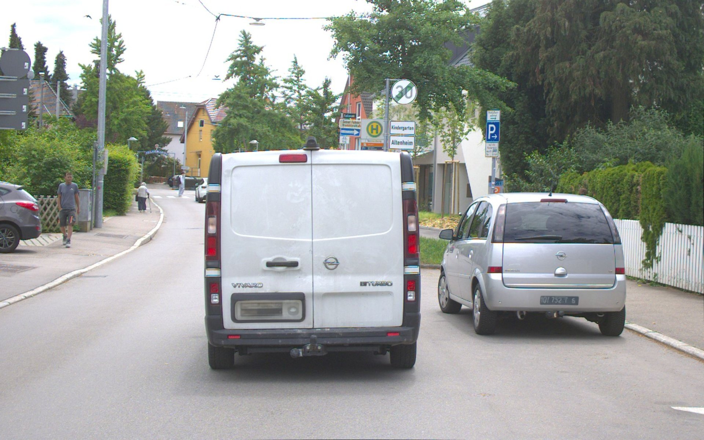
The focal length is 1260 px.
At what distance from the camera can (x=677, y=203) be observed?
67.7ft

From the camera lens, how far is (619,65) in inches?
1213

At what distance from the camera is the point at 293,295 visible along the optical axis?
10058mm

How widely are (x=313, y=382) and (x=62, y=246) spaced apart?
22972 mm

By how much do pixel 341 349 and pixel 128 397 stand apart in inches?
67.1

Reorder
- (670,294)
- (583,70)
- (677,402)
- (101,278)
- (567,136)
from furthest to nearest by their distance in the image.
(567,136), (583,70), (101,278), (670,294), (677,402)

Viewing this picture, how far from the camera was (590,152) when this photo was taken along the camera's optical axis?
3043 centimetres

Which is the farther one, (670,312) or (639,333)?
(670,312)

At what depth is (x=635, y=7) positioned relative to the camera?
3026cm

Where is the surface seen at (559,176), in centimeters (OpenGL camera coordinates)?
(506, 92, -3031)

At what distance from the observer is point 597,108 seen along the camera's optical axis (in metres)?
33.6

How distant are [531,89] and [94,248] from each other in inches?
501

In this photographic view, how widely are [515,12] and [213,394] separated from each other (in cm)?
2703

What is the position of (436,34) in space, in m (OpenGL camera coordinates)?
(1.98, 4.10, -28.59)

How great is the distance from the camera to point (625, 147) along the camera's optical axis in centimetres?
2875

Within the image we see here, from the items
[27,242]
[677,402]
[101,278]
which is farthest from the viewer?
[27,242]

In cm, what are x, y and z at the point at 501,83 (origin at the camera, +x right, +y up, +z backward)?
(356, 309, -2950)

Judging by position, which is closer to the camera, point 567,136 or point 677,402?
point 677,402

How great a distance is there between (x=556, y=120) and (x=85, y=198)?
12.8 meters

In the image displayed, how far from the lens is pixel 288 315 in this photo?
33.1 feet

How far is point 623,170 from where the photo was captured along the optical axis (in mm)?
24342

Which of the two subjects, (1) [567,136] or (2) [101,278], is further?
(1) [567,136]

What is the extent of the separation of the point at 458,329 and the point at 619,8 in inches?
793
